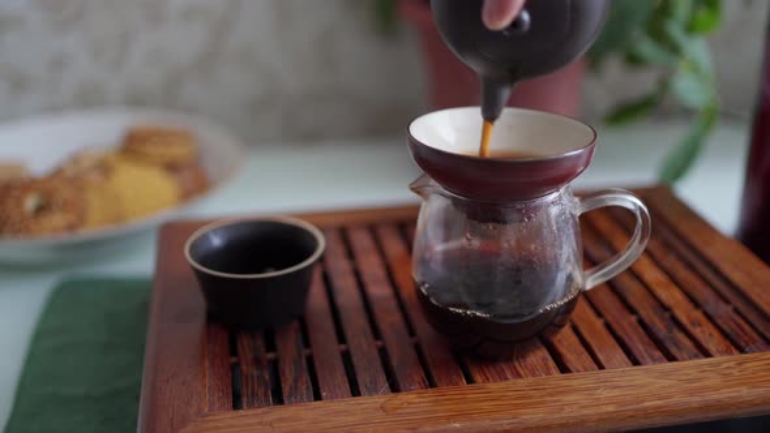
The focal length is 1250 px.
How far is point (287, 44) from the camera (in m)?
0.904
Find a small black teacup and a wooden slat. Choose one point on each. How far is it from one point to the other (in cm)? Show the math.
Small black teacup: at (255, 269), depth ≈ 61.3 cm
Wooden slat: at (354, 317), depth ≈ 59.8 cm
Difference in the image plane ≈ 5.4 cm
Depth difference = 61.3 - 59.8 = 1.5 cm
Total distance = √(difference in the image plane² + depth difference²) = √(5.4² + 1.5²) = 5.6 cm
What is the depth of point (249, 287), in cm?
56.8
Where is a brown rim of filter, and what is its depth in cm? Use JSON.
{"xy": [503, 159], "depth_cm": 50.9}
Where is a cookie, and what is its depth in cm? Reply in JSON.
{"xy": [140, 188], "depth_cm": 75.4}
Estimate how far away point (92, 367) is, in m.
0.618
